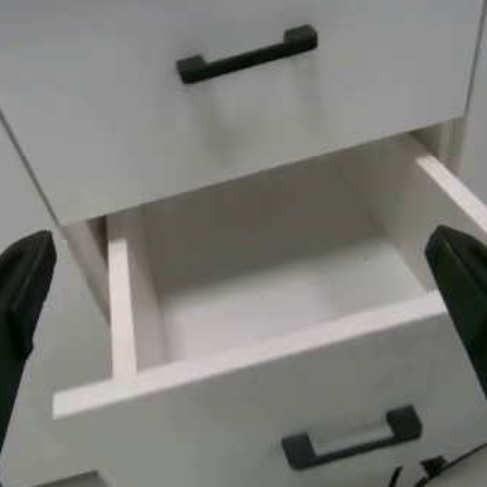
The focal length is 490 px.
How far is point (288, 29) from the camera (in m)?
0.362
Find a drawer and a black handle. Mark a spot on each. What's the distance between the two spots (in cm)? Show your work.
Drawer: at (132, 137), depth ≈ 39.3 cm
Black handle: at (197, 69), depth ≈ 35.0 cm
Difference in the image plane ≈ 6.4 cm
Depth difference = 39.3 - 35.0 = 4.3 cm
Straight-line distance = sqrt(difference in the image plane^2 + depth difference^2) = sqrt(6.4^2 + 4.3^2) = 7.7 cm
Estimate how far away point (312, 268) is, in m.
0.581
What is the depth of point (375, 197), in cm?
59.1
